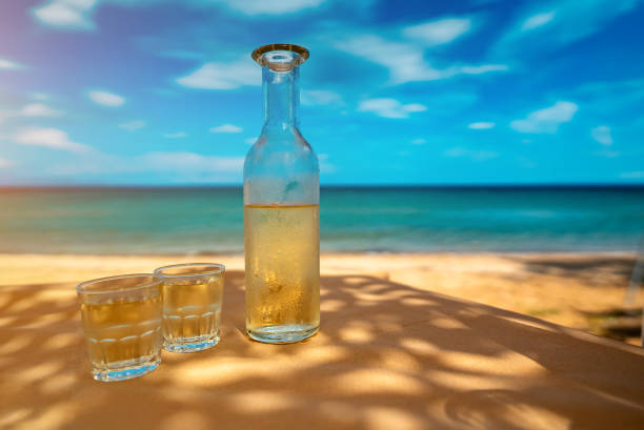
Question: How big is the glass base at <283, 333> along its longest side in meters? Just the number.
Answer: 0.060

Question: Tell me if the bottle neck would slide into a 0.064 m opening without touching the sides.
Answer: Yes

Question: Before I do anything, I need to know how wide the white wine at <282, 271> is. In meters, please. Just the number.
Answer: 0.065

Question: Looking at this picture, how long is the glass rim at <115, 278> in meters? Just the number.
Answer: 0.066

Question: What does the white wine at <282, 271> measure lengthwise in meters? Just the number.
Answer: 0.122

